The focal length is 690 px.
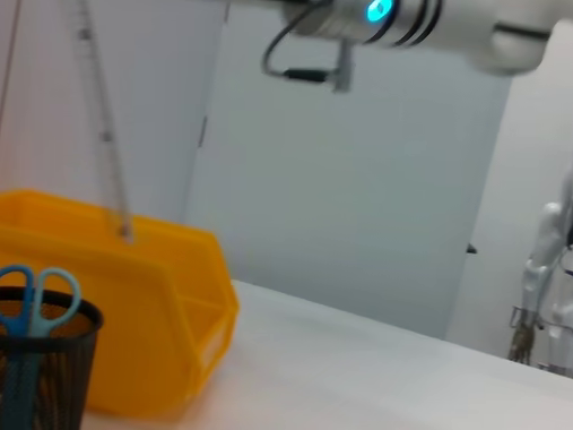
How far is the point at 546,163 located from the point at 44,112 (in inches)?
87.04

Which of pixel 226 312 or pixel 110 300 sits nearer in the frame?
pixel 110 300

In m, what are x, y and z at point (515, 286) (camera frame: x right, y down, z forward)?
(0.847, 0.265, 2.574)

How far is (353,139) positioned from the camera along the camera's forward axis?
924mm

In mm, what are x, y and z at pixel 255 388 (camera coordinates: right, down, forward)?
(-26, 150, 601)

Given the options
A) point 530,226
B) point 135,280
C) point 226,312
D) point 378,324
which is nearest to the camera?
point 135,280

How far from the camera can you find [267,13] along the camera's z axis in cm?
90.7

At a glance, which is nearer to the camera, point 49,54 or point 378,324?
point 49,54

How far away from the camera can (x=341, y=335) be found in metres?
0.787

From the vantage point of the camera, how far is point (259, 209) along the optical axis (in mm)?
953

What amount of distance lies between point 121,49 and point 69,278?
36.7 cm

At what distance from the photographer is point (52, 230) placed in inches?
23.95

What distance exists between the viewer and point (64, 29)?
0.613 meters

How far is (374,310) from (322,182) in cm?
19.5

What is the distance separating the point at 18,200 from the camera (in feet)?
1.974

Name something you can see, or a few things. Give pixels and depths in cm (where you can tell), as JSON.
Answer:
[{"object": "clear ruler", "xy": [101, 115]}, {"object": "pen holder", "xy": [7, 376], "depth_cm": 35.1}]

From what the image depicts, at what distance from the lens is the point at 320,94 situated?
91.7 cm

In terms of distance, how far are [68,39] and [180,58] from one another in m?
0.224
